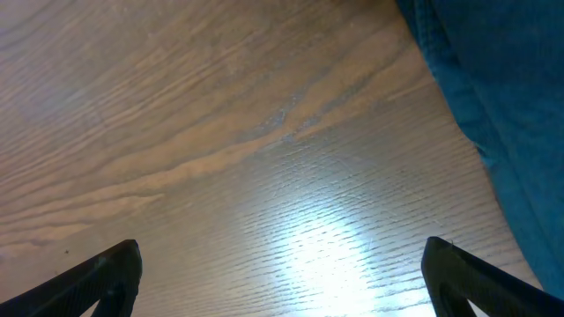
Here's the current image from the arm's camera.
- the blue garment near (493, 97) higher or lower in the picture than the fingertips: higher
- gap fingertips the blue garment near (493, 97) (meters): 0.176
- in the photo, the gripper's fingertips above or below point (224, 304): above
